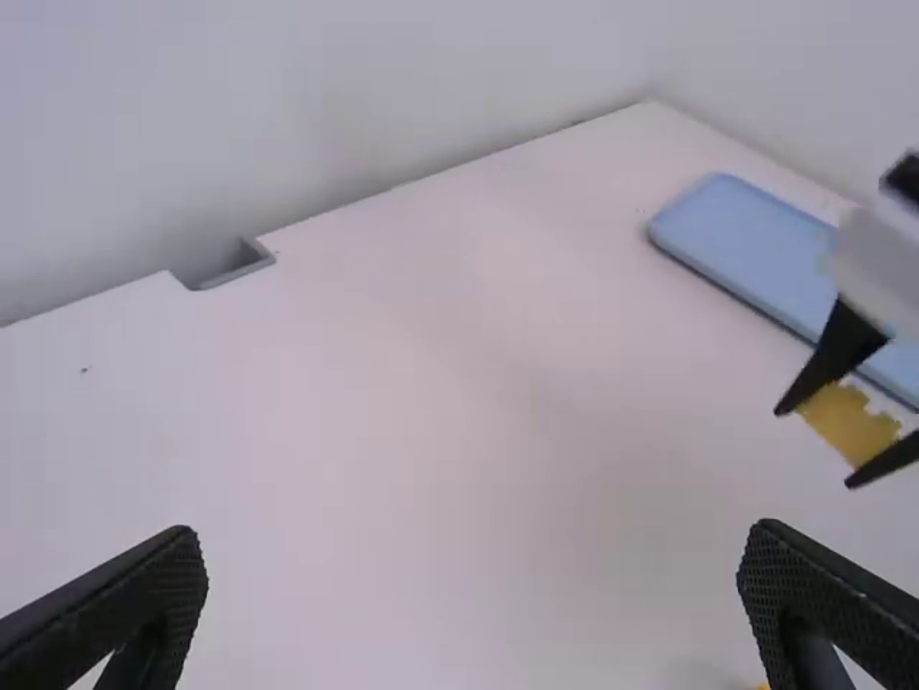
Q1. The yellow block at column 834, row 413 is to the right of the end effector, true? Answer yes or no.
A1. yes

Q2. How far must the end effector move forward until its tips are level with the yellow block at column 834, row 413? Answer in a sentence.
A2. It's 0.117 metres.

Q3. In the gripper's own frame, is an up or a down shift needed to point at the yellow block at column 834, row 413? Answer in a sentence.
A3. It's down in the gripper's frame.

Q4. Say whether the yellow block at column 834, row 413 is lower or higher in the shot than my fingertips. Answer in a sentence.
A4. The yellow block at column 834, row 413 is higher in the shot.

